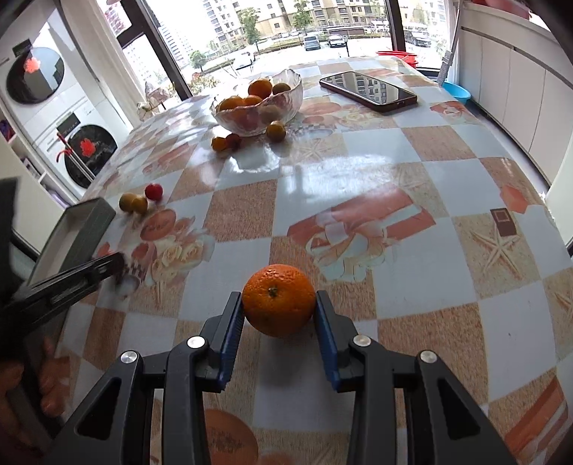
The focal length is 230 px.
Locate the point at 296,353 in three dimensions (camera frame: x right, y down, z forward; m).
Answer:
(0.006, 0.066, 0.112)

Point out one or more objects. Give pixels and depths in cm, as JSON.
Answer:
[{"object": "phone", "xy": [369, 91], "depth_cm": 25.9}]

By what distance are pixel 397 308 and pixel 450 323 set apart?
0.112 feet

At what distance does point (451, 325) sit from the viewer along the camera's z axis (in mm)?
95

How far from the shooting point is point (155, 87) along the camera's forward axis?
1.20 m

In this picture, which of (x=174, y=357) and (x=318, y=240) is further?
(x=318, y=240)

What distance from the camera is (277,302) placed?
3.90 inches

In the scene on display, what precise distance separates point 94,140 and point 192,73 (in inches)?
69.40

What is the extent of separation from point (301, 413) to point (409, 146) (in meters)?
0.23

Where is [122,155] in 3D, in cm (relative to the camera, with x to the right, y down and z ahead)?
(-39.8, -19.4, 43.6)

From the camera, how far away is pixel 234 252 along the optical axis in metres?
0.16

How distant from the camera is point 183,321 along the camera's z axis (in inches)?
5.54

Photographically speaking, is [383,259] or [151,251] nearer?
[383,259]

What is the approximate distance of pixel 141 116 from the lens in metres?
1.30

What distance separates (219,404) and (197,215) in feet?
0.52

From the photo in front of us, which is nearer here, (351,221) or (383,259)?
(383,259)

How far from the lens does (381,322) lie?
4.34 inches

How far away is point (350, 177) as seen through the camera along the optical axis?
7.07 inches
